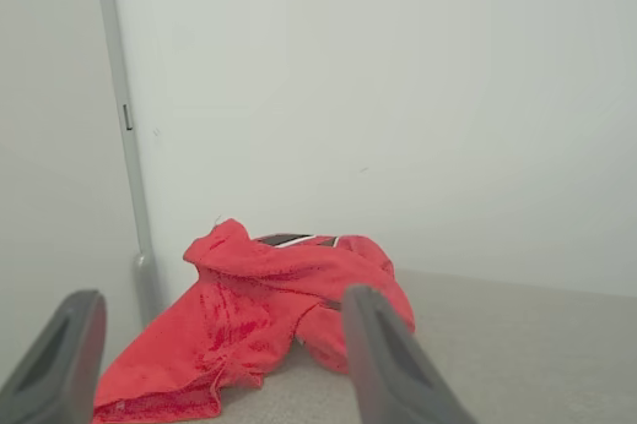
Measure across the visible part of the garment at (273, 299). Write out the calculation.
True span ≈ 20.3 cm
Edge pixels: (120, 352), (389, 260)
Apparent span = √((389 - 120)² + (352 - 260)²) = 284 px
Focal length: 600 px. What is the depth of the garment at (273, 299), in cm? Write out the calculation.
Distance = focal length × true span / apparent span = 600 × 20.3 / 284 = 42.9 cm
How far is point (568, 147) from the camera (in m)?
0.62
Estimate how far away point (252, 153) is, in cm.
78.1
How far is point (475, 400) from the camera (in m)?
0.36
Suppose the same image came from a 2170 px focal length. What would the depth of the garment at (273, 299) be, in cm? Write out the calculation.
Distance = focal length × true span / apparent span = 2170 × 20.3 / 284 = 155.1 cm
